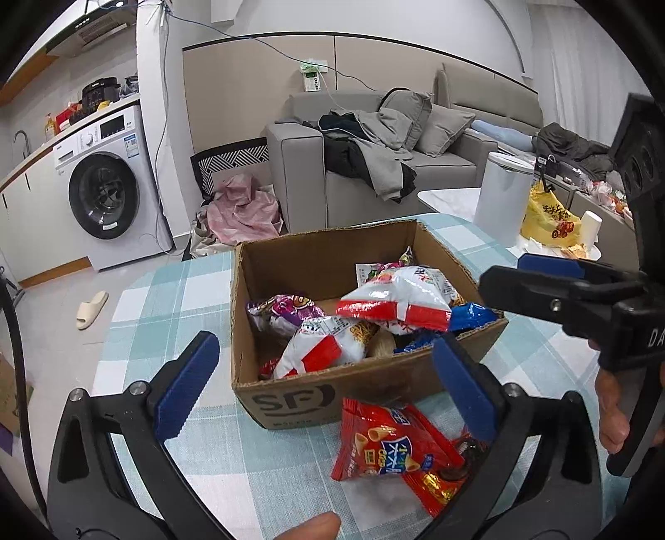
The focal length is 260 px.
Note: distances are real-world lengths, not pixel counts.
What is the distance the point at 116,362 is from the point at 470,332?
1.552 ft

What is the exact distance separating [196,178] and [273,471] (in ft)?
6.828

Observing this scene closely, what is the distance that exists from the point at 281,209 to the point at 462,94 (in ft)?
6.903

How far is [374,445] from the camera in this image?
164 millimetres

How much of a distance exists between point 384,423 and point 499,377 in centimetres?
20.2

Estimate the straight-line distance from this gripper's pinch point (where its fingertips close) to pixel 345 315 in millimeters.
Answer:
101

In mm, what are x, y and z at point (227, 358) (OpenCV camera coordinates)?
(-133, 130, 310)

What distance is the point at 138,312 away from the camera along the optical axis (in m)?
0.372

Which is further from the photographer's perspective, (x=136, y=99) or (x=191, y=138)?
(x=191, y=138)

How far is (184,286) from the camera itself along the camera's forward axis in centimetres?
43.2

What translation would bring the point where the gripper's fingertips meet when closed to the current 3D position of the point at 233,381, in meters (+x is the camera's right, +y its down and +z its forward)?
(-0.065, 0.050, 0.028)

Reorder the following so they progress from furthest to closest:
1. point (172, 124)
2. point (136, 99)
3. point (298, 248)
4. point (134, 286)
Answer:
1. point (172, 124)
2. point (136, 99)
3. point (134, 286)
4. point (298, 248)

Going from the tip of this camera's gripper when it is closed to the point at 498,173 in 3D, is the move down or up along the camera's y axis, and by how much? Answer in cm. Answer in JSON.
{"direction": "up", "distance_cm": 29.4}

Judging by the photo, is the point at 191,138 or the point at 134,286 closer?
the point at 134,286

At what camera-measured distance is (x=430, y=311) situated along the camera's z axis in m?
0.195

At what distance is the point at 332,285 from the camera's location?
36.1 centimetres

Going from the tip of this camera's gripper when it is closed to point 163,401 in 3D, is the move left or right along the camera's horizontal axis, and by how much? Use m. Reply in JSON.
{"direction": "left", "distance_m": 0.050}

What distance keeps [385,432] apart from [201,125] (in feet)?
6.996

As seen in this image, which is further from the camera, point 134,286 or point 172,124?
point 172,124

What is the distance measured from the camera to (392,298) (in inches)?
8.45

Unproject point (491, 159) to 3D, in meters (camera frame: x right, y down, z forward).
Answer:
(0.497, -0.306, 0.605)

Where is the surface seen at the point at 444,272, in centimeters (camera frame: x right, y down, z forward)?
(14.0, 1.3, 28.0)

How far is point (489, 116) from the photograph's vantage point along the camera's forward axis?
1998 mm

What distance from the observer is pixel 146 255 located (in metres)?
1.480

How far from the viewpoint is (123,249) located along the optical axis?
1.377 metres

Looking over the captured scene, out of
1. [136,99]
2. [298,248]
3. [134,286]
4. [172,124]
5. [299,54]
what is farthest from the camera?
[299,54]

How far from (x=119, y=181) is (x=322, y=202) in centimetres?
128.4
